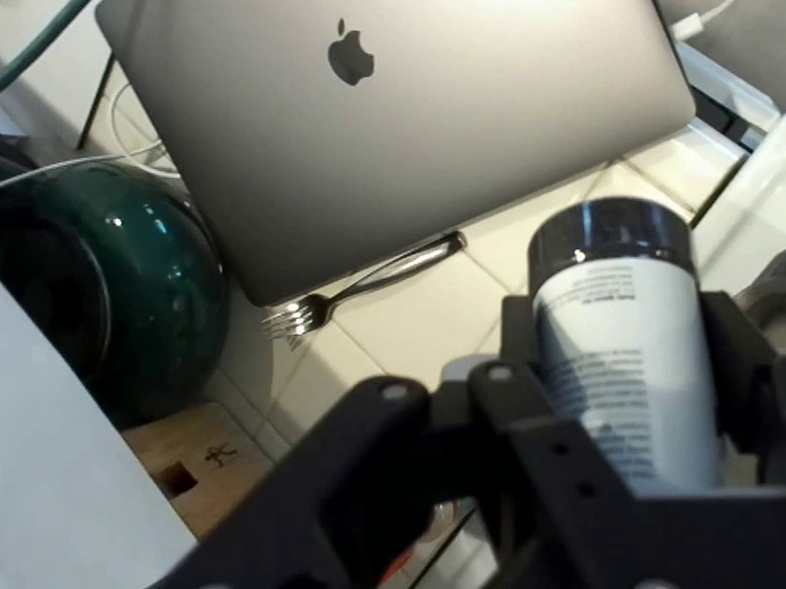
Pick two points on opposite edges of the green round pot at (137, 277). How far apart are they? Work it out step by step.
Real size ≈ 21.4 cm
Edges: (37, 171), (205, 384)
Size in the image = sqrt((205 - 37)^2 + (384 - 171)^2) = 271 px
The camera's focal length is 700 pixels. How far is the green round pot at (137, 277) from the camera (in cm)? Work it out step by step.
Depth = focal length * real size / size in the image = 700 * 21.4 / 271 = 55.3 cm
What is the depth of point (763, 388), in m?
0.131
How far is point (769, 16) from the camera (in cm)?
122.6
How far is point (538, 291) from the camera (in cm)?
16.1
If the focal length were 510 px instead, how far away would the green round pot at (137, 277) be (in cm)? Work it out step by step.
Depth = focal length * real size / size in the image = 510 * 21.4 / 271 = 40.3 cm
